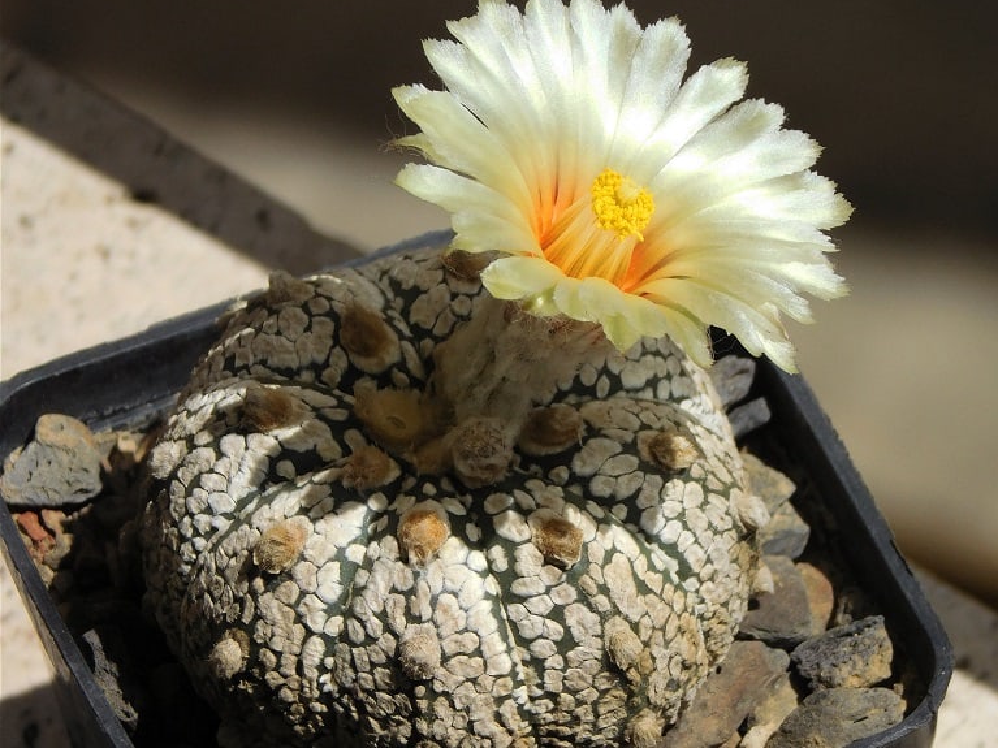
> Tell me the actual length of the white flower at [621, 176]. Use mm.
49
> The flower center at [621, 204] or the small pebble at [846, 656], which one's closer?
flower center
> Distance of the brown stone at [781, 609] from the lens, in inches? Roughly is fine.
11
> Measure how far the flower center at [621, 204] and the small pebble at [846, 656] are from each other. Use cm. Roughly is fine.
7
